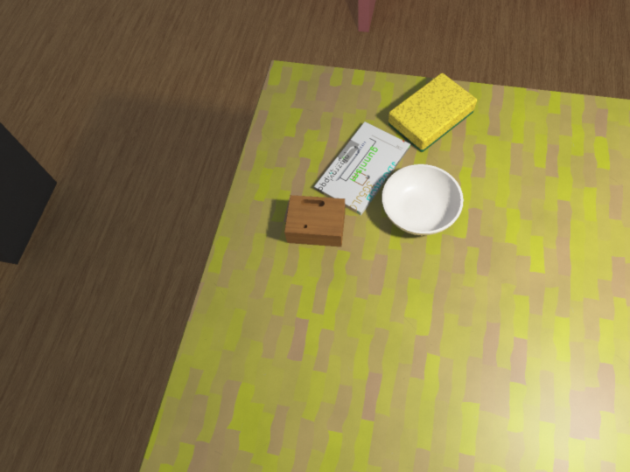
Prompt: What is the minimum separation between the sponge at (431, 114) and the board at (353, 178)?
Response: about 0.5 cm

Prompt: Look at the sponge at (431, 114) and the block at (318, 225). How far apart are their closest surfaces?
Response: about 14.9 cm

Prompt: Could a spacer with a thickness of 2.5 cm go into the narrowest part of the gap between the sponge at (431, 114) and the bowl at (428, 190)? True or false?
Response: true

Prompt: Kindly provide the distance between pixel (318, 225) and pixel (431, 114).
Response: about 24.7 cm

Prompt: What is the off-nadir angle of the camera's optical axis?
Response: about 26°

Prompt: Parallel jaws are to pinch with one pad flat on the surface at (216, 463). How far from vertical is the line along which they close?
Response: about 0°

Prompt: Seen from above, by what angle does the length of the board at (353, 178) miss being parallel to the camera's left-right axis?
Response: about 56°

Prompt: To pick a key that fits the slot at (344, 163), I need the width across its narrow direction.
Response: about 1.7 cm

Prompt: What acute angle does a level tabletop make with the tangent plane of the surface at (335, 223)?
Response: about 0°

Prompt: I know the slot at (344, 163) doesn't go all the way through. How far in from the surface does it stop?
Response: about 0.5 cm

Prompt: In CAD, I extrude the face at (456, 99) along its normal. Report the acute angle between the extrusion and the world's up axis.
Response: about 0°

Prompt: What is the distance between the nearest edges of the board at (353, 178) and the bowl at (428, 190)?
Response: about 1.9 cm

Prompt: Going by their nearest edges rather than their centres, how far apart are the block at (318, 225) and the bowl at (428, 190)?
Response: about 5.1 cm

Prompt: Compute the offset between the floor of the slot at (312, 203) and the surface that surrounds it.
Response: about 1.1 cm

